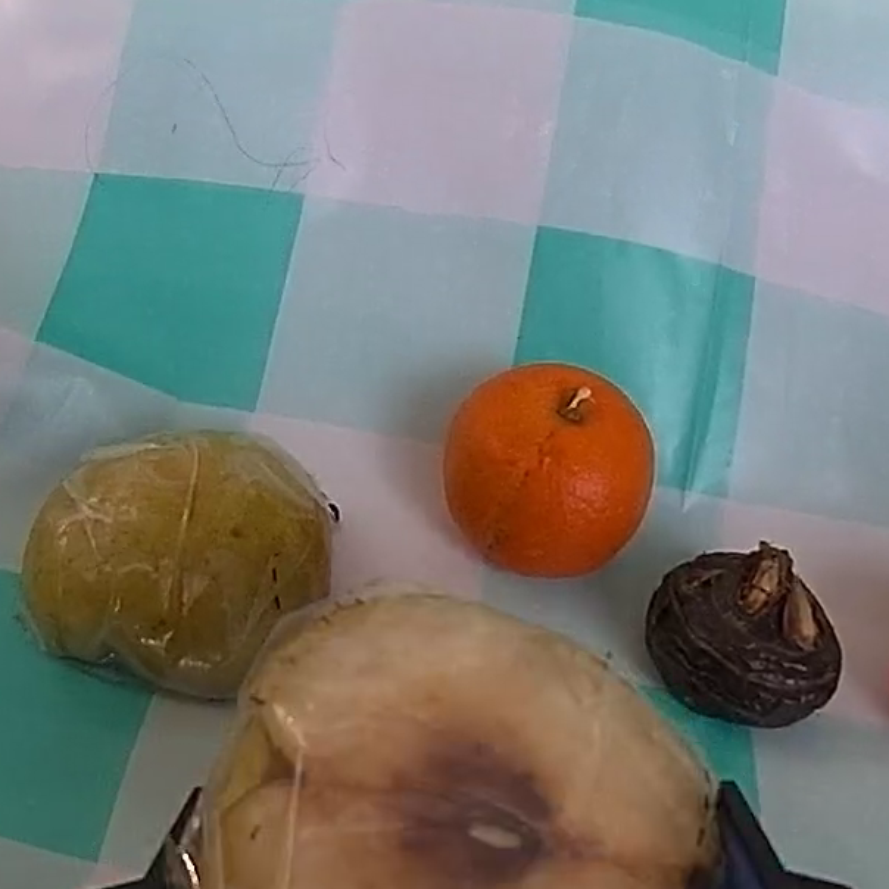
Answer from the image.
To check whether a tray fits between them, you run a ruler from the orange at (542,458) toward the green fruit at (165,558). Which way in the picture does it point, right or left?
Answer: Left
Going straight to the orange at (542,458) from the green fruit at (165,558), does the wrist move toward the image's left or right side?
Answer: Right
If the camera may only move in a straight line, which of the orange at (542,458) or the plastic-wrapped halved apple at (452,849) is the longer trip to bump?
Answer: The orange
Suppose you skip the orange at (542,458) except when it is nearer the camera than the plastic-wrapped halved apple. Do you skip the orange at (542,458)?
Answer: Yes
